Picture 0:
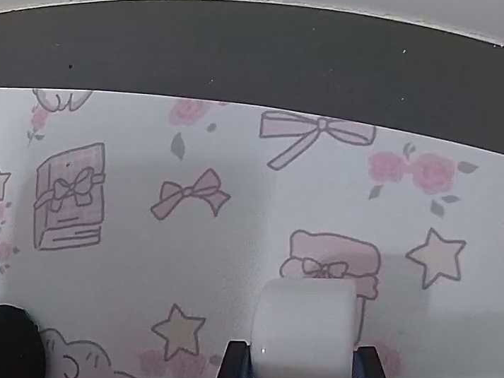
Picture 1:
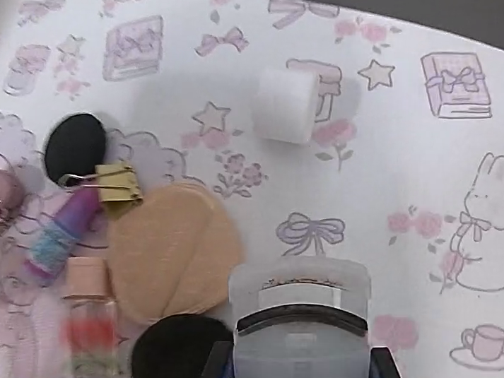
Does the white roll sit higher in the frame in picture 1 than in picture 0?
yes
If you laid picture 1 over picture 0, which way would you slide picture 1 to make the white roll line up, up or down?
down
